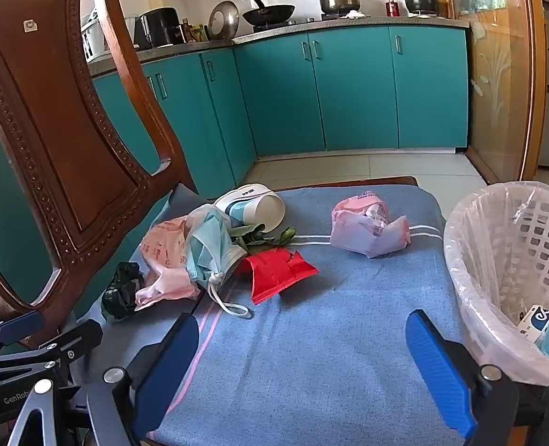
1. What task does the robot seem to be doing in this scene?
It seems to be clearing rubbish off a cloth-covered surface into a lined bin.
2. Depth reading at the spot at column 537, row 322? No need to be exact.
26 cm, roughly.
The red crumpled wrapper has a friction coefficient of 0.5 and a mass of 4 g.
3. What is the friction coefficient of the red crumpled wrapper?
0.5
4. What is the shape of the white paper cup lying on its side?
Roughly cylindrical, slightly tapered
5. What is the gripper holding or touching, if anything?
The gripper is open and is not holding anything.
